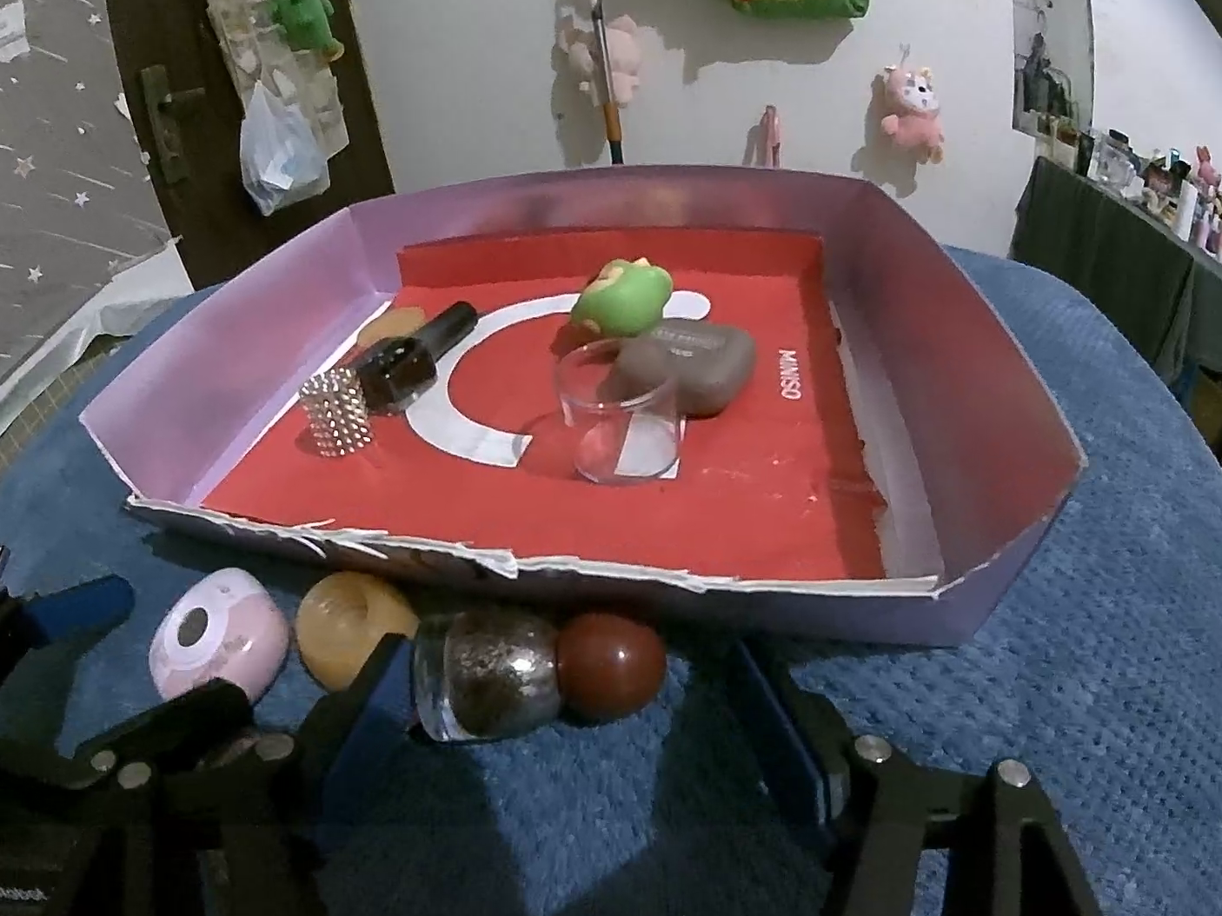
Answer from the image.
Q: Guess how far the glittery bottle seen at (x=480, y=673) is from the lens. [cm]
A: Along the camera's viewing axis, the glittery bottle seen at (x=480, y=673) is 11 cm out.
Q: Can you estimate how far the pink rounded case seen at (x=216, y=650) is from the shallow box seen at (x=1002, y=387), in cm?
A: Going straight from the shallow box to the pink rounded case seen at (x=216, y=650) covers 22 cm.
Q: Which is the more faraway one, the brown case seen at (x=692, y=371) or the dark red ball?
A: Measured from the camera, the farther of the brown case seen at (x=692, y=371) and the dark red ball is the brown case.
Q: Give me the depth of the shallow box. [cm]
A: The depth at the shallow box is 10 cm.
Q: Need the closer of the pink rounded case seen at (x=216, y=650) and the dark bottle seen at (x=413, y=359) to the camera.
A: Between the dark bottle seen at (x=413, y=359) and the pink rounded case seen at (x=216, y=650), the nearer to the camera turns out to be the pink rounded case.
